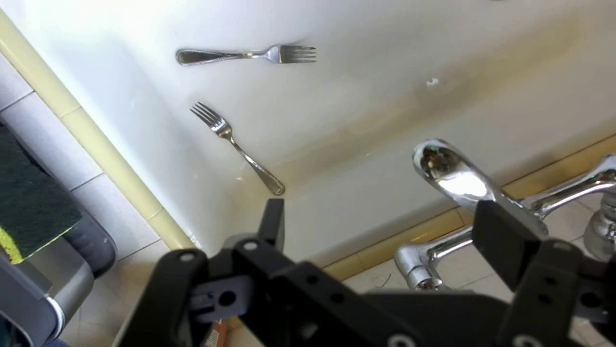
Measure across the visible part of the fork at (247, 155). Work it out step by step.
Real size ≈ 20.9 cm
Endpoints: (196, 103), (283, 191)
Apparent size = √((283 - 196)² + (191 - 103)²) = 124 px
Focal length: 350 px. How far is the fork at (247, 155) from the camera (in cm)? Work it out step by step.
Depth = focal length × real size / apparent size = 350 × 20.9 / 124 = 59.0 cm
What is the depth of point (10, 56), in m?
0.37
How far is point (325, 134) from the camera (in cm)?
59.7
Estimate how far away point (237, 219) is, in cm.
60.5
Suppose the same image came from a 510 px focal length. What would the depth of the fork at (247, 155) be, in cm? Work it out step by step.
Depth = focal length × real size / apparent size = 510 × 20.9 / 124 = 86.0 cm
